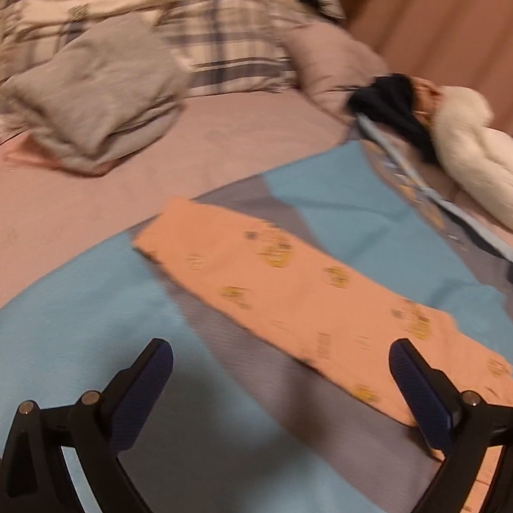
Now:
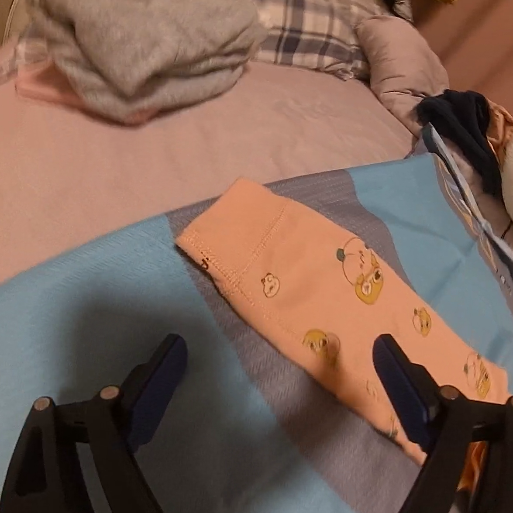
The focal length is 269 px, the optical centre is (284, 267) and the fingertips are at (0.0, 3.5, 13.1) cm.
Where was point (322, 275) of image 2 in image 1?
[235, 251]
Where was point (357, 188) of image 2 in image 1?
[271, 185]
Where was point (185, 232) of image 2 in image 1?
[139, 238]
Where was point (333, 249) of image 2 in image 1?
[243, 232]
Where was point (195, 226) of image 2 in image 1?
[145, 234]
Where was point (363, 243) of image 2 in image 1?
[271, 225]
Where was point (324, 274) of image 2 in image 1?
[237, 251]
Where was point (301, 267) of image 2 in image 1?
[219, 248]
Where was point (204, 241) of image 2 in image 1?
[151, 242]
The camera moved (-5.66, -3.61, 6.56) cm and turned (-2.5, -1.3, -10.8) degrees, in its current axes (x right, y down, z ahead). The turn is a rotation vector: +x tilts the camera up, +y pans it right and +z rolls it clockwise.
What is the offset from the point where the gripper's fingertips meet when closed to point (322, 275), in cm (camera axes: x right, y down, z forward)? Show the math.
Same point in image 1: (235, 251)
Lens distortion: small
Without the rotation = (235, 251) rotated by (2.5, 1.3, 10.8) degrees = (246, 231)
Parallax in x = 246 - 322 = -76 px
Pixels from centre = 246 - 284 = -38 px
Depth = (focal length * move right - pixels from centre * move ahead) / parallax = (269 * (-5.66) - (-38) * 6.56) / (-76) = (-1522.54 - (-249.28)) / (-76) = -1273.26 / (-76) = 16.8 cm
Right of the camera = (x - centre x) * depth / focal length = (322 - 284) * 16.8 / 269 = 2.4 cm
Down from the camera = (y - centre y) * depth / focal length = (275 - 267) * 16.8 / 269 = 0.5 cm
From the fingertips = (right, down, depth) - fingertips = (2.4, 0.5, 16.8) - (0.0, 3.5, 13.1) = (2.4, -3.0, 3.7) cm
Between the fingers? no
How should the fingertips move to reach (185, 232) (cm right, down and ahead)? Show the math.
Same point in image 1: (139, 238)
Lens distortion: too large to triangulate
Depth by eye ~ 13.6 cm
Right of the camera ~ -5.3 cm
Down from the camera ~ -1.9 cm
From the fingertips = (right, down, depth) - fingertips = (-5.3, -1.9, 13.6) - (0.0, 3.5, 13.1) = (-5.3, -5.4, 0.5) cm
Between the fingers? no
